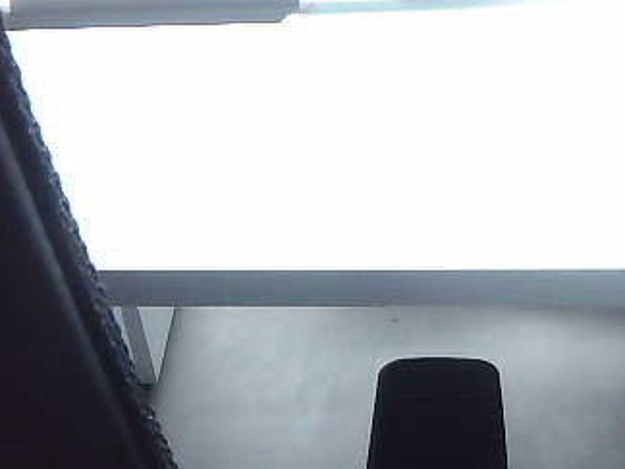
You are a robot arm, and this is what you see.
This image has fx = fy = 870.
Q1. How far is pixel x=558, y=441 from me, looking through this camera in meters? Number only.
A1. 1.41

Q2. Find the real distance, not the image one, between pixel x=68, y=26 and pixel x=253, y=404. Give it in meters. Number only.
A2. 0.79

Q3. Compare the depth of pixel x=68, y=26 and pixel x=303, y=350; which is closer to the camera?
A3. pixel x=68, y=26

